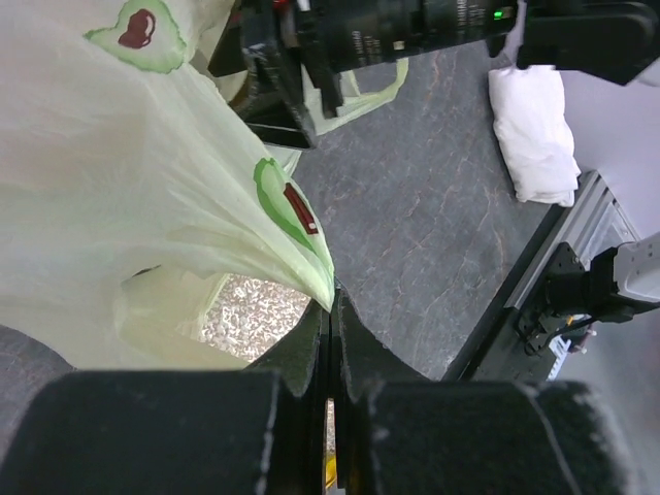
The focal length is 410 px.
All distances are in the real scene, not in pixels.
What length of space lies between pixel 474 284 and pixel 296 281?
0.47 meters

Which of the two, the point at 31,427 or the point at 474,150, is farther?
the point at 474,150

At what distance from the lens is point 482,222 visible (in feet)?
1.93

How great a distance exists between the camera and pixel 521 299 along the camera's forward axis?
0.59m

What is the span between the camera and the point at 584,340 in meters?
0.65

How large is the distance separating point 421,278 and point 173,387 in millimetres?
496

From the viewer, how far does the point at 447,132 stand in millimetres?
586

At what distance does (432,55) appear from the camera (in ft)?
1.97

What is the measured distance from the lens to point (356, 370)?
0.08 m

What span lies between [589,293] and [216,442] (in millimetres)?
632

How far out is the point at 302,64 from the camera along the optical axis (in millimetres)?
233

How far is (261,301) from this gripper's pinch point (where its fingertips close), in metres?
0.26

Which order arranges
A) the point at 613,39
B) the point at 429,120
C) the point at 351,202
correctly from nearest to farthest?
the point at 613,39 < the point at 351,202 < the point at 429,120

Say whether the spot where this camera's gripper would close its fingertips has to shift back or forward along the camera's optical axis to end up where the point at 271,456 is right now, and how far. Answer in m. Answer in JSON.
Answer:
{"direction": "back", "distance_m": 0.114}

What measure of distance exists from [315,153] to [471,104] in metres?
0.30

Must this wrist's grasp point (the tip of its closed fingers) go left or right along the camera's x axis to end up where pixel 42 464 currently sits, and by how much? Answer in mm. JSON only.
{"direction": "left", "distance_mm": 20}

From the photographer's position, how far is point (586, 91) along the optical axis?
2.266 feet

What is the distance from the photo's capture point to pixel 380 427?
3.1 centimetres

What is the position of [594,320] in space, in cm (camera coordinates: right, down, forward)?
(37.6, 10.4, 58.2)

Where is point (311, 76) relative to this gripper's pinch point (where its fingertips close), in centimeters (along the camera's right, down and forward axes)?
(-1.2, -12.0, 8.7)

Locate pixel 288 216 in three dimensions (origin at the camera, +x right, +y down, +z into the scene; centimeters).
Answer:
(-1.6, -1.1, 13.8)

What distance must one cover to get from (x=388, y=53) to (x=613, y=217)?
73.6cm

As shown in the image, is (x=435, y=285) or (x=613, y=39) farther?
(x=435, y=285)

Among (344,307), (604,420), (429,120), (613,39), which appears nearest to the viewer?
(604,420)

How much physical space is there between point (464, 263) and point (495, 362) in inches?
5.54

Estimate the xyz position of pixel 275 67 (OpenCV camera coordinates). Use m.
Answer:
(-0.030, -0.092, 0.204)

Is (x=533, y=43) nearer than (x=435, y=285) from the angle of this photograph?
Yes
